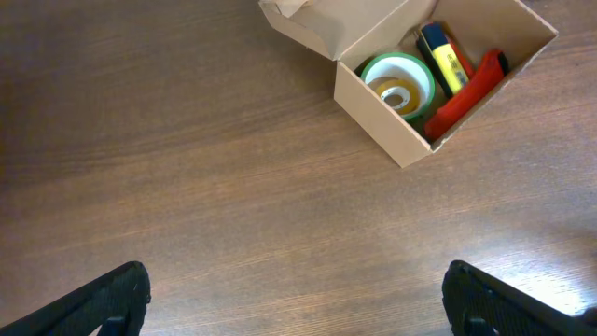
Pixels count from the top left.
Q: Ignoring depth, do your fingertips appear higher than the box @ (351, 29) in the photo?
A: no
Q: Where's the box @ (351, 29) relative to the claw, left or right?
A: right
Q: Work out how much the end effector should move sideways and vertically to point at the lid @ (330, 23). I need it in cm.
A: right 3.4 cm; up 6.9 cm
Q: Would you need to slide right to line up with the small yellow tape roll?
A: yes
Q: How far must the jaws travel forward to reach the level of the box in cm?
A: 29.0 cm
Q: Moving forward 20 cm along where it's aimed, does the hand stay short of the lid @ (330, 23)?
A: yes
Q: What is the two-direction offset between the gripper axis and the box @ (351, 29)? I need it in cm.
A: right 5.6 cm; up 6.4 cm
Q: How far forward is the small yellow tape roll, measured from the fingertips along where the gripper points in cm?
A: 33.6 cm
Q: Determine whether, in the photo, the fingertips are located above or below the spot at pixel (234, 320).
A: above
